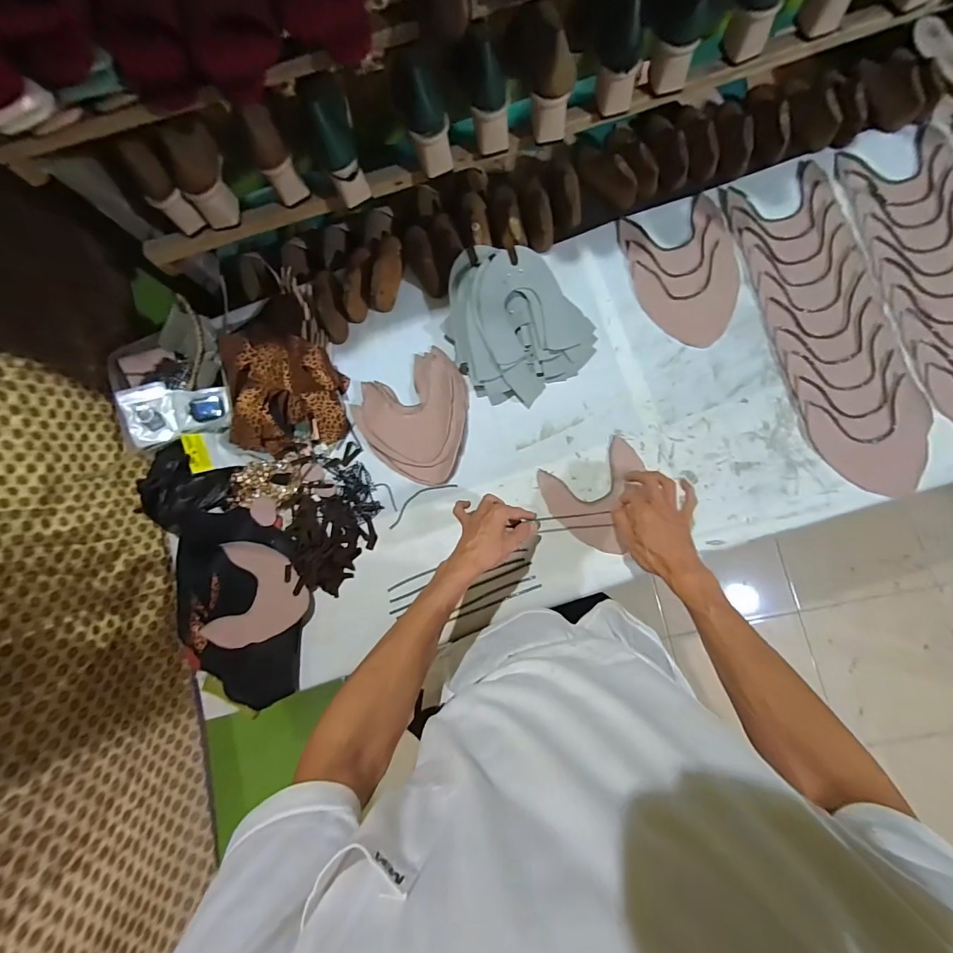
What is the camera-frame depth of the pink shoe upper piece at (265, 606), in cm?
67.5
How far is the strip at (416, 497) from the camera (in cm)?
68.7
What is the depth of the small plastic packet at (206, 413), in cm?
70.2
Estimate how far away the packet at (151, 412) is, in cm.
69.2
